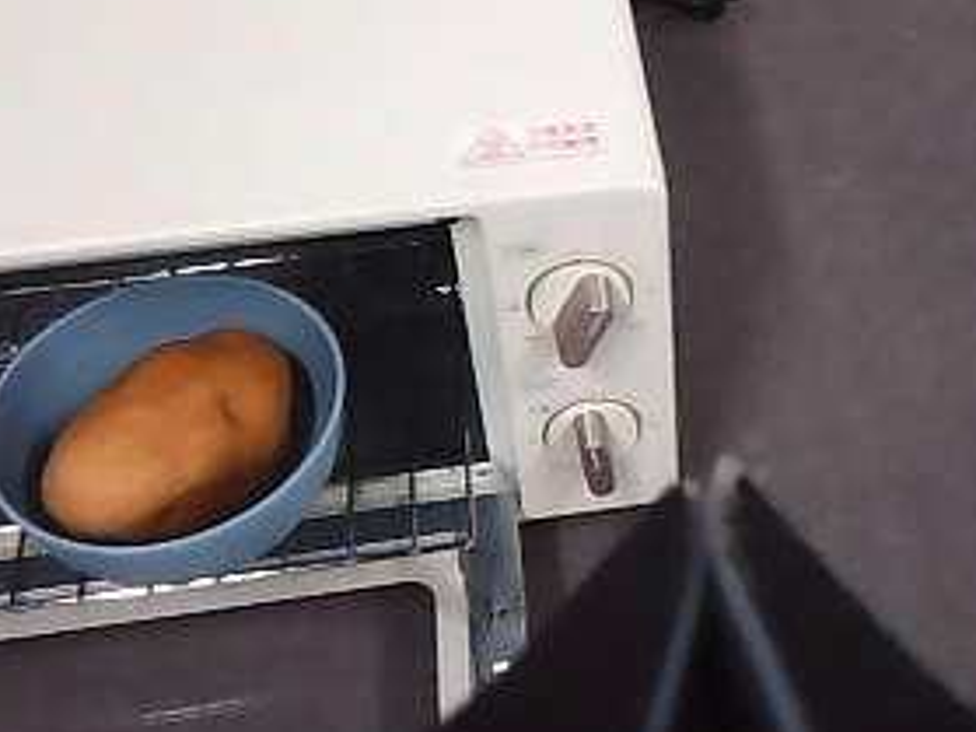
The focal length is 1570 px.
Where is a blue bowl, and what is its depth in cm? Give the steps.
Position in the image: (68, 366)
Endpoints: (147, 283), (176, 579)
Size in the image = sqrt((176 - 147)^2 + (579 - 283)^2) = 297 px
Real size: about 10.2 cm
Depth = focal length * real size / size in the image = 1570 * 10.2 / 297 = 53.9 cm
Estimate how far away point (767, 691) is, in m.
0.096
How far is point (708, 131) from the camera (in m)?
0.850
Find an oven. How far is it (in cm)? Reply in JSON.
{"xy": [99, 82], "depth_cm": 55.3}
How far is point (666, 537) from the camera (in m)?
0.116
